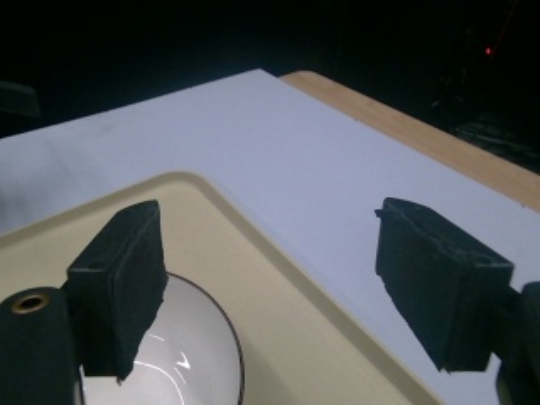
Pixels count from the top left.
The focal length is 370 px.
Estimate the camera's range to the spot at pixel (76, 286). (in millimetres)
63
What's the depth of the spot at pixel (49, 172) in this frame, in millimetres?
352
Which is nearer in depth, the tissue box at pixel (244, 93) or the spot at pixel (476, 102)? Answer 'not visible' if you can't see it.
not visible
